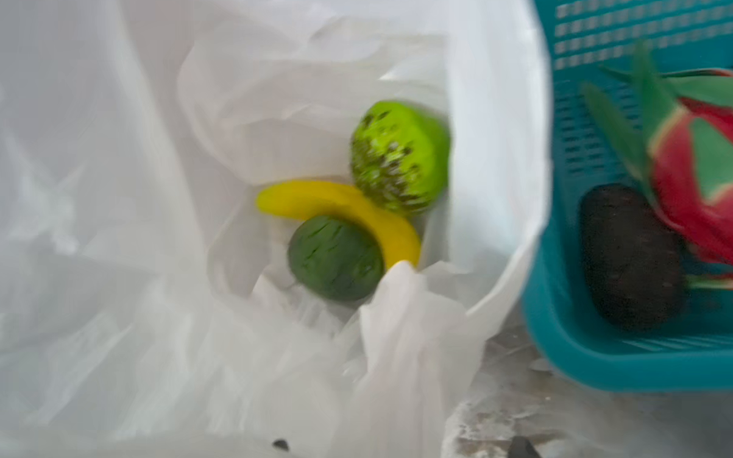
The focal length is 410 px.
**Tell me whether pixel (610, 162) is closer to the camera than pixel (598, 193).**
no

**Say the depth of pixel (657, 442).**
roughly 8.8 in

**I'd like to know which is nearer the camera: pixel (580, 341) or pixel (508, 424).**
pixel (580, 341)

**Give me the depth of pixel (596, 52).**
roughly 11.9 in

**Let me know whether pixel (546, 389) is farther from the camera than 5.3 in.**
yes

